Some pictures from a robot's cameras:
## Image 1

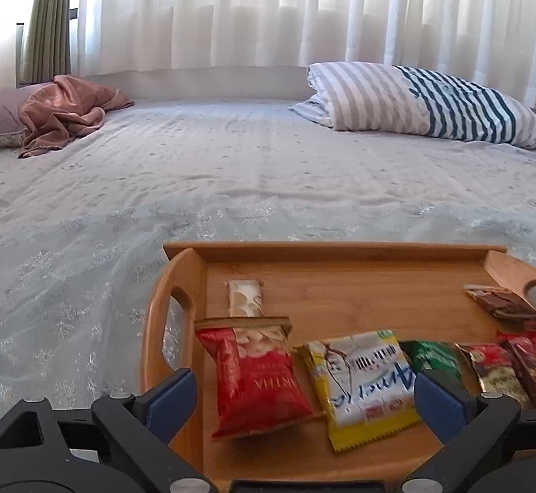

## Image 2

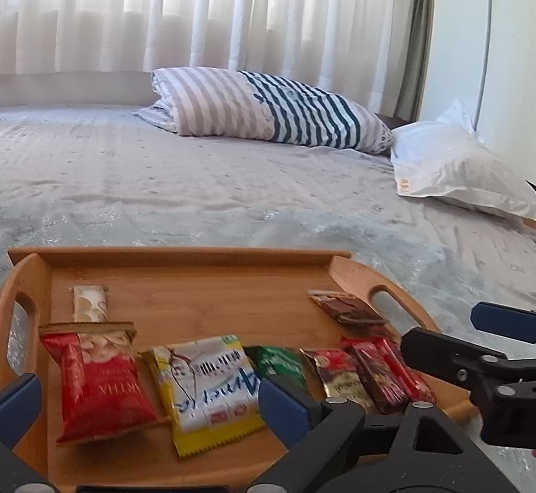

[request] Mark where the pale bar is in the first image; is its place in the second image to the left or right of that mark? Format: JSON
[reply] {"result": "left"}
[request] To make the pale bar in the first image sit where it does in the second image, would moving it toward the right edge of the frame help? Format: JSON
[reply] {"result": "no"}
